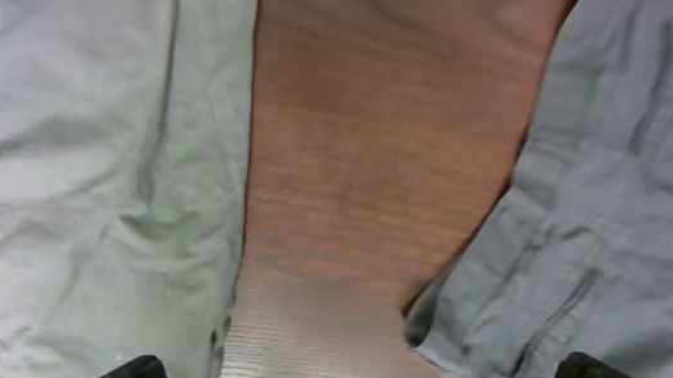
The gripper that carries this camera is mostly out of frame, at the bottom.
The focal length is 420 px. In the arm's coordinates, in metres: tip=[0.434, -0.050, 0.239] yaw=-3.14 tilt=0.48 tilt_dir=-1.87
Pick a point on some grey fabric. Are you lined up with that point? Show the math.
Grey fabric: pixel (609, 269)
Where the gripper would land: (315, 272)
Error right in the image ≈ 0.266 m
Error up in the image ≈ 0.003 m
Image right, in the arm's axes = (cos(yaw), sin(yaw)) = (cos(-3.14), sin(-3.14)) = (-1.000, -0.002)
Image up, in the arm's axes = (-sin(yaw), cos(yaw)) = (0.002, -1.000)
Move = error right * image right + error up * image up = 0.266 * (-1.000, -0.002) + 0.003 * (0.002, -1.000) = (-0.266, -0.004) m
Target = tip + move = (0.434, -0.050) + (-0.266, -0.004) = (0.168, -0.054) m
Length of the move = sqrt((-0.266)^2 + (-0.004)^2) = 0.266 m
Lined up (within 0.02 m)? 0.266 >= 0.02, so no
